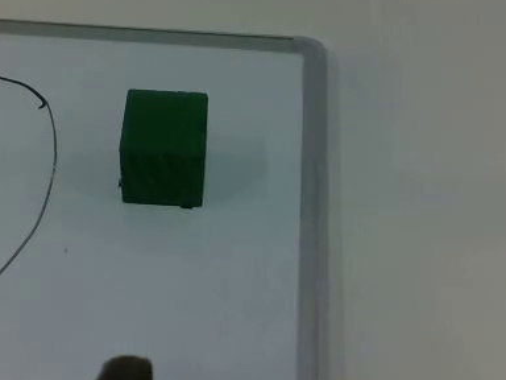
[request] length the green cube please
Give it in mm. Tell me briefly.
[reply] Around 68 mm, longest side.
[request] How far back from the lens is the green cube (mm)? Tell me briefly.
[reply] Somewhere near 454 mm.
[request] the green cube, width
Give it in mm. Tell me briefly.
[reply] Looks like 47 mm.
